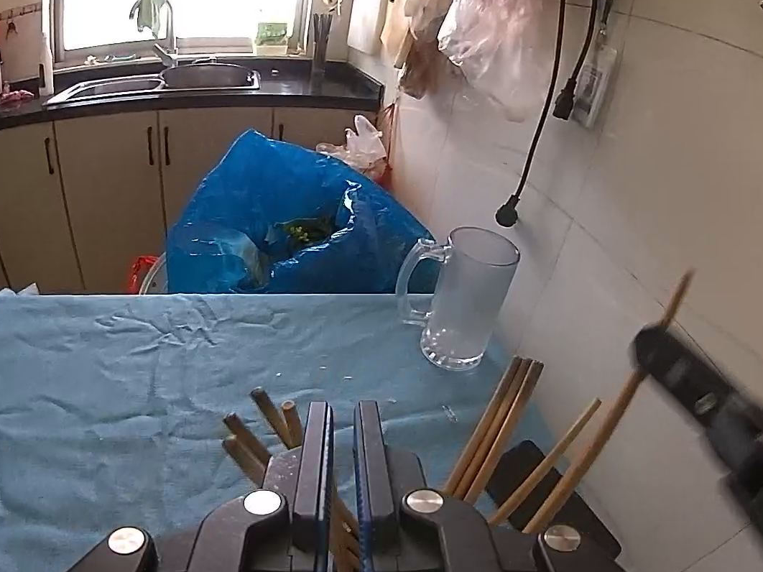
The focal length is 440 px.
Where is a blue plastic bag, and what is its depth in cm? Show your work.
Pixel: (266, 184)
Endpoints: (183, 211), (410, 213)
Apparent size = √((410 - 183)² + (213 - 211)²) = 227 px
Actual size ≈ 40.7 cm
Depth = focal length · actual size / apparent size = 440 · 40.7 / 227 = 78.9 cm
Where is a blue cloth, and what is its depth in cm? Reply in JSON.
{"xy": [74, 421], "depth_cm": 37.2}
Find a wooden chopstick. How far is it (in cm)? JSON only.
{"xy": [545, 466], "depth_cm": 21.0}
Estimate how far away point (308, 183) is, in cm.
78.3
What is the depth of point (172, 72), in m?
1.300
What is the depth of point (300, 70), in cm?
169.1
